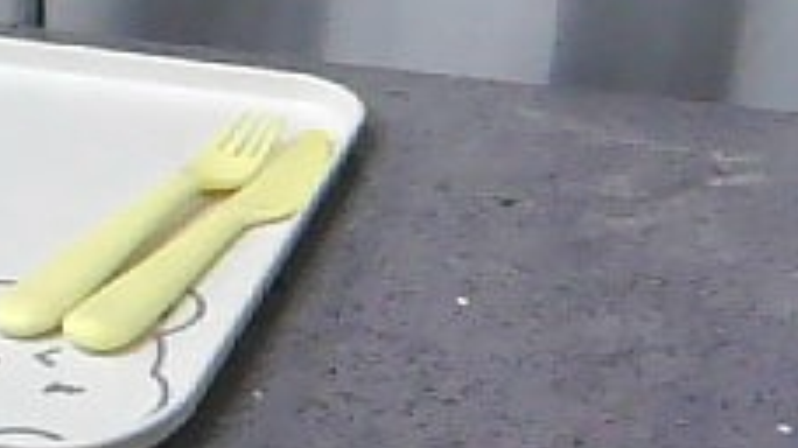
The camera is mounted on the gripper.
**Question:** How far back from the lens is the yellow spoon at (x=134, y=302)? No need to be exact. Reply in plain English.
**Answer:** I'd say 524 millimetres.

